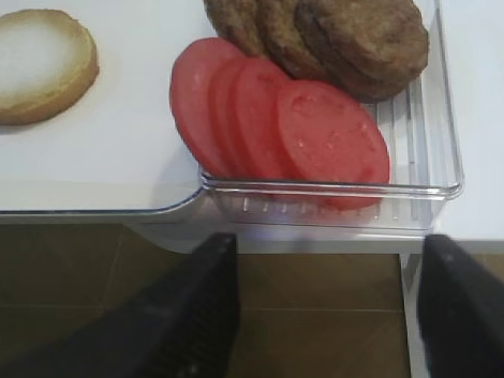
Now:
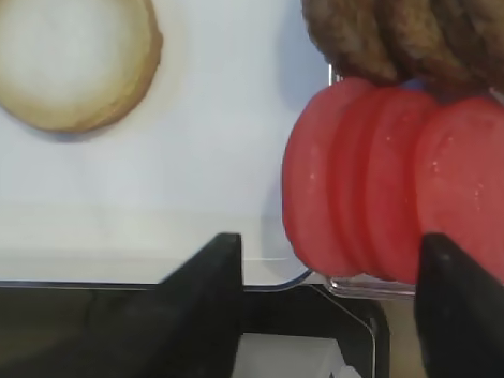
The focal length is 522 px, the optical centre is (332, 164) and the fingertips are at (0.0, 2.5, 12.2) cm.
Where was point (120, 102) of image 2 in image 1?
[54, 95]
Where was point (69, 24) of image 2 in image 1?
[27, 50]
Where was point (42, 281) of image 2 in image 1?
out of view
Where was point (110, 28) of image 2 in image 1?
[60, 52]
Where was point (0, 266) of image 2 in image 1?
out of view
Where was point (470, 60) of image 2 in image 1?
[322, 56]
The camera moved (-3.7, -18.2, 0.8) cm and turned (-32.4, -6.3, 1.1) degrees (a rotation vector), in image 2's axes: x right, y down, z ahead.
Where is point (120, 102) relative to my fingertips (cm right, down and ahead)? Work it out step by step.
Match in image 1: (54, 95)
Lens distortion: small
Without the rotation = (54, 95) rotated by (32.4, 6.3, -1.1) degrees = (56, -249)
Disparity in y = -249 - 102 = -351 px
Pixels from centre = -249 - 164 = -413 px
Depth = (focal length * move down - pixels from centre * move ahead) / disparity = (522 * (-18.2) - (-413) * 0.8) / (-351) = (-9500.4 - (-330.4)) / (-351) = -9170 / (-351) = 26.1 cm
Right of the camera = (x - centre x) * depth / focal length = (120 - 332) * 26.1 / 522 = -10.6 cm
Down from the camera = (y - centre y) * depth / focal length = (102 - 164) * 26.1 / 522 = -3.1 cm
From the fingertips = (right, down, depth) - fingertips = (-10.6, -3.1, 26.1) - (0.0, 2.5, 12.2) = (-10.6, -5.6, 13.9) cm
If I closed now, would that point be between the fingertips? no
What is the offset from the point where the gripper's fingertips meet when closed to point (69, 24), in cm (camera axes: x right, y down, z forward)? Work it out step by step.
Match in image 1: (27, 50)
Lens distortion: small
Without the rotation = (27, 50) rotated by (32.4, 6.3, -1.1) degrees = (5, -319)
Disparity in y = -319 - 24 = -343 px
Pixels from centre = -319 - 164 = -483 px
Depth = (focal length * move down - pixels from centre * move ahead) / disparity = (522 * (-18.2) - (-483) * 0.8) / (-343) = (-9500.4 - (-386.4)) / (-343) = -9114 / (-343) = 26.6 cm
Right of the camera ~ -13.2 cm
Down from the camera ~ -7.1 cm
From the fingertips = (right, down, depth) - fingertips = (-13.2, -7.1, 26.6) - (0.0, 2.5, 12.2) = (-13.2, -9.6, 14.4) cm
If I closed now, would that point be between the fingertips? no
